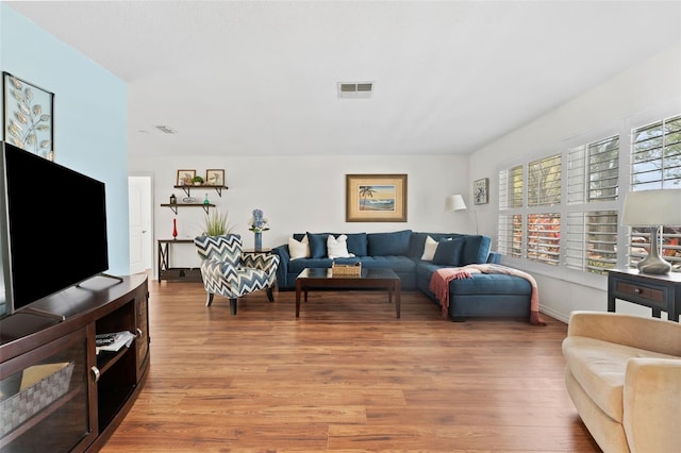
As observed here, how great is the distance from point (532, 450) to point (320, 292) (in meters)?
3.33

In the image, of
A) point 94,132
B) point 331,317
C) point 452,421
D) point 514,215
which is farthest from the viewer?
point 514,215

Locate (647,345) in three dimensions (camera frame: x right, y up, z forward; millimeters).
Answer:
(1625, -628, 1648)

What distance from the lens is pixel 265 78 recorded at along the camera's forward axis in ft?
8.66

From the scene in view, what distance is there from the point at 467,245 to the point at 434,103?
204 cm

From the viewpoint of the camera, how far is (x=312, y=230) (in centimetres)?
577

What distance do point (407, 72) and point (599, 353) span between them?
2245 millimetres

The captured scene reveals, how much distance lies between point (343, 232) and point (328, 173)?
1111 millimetres

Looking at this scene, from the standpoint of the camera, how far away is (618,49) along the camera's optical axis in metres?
2.22

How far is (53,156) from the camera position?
79.0 inches

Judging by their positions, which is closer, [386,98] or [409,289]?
[386,98]

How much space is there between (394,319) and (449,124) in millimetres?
2480

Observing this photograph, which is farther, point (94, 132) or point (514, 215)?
point (514, 215)

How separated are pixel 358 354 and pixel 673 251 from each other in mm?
2455

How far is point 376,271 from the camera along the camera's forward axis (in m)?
3.95

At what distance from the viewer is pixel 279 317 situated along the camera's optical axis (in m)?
3.47

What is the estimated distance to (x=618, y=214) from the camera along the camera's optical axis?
271cm

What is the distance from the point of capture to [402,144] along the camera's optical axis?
16.0 ft

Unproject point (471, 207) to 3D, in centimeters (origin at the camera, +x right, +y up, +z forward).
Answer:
(237, 34, 561)

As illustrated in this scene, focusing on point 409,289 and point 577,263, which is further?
point 409,289

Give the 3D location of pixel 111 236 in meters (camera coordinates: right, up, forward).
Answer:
(-1.83, -0.08, 2.48)

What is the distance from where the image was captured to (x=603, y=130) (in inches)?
112

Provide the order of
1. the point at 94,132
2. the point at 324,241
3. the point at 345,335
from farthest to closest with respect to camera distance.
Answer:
the point at 324,241 → the point at 345,335 → the point at 94,132
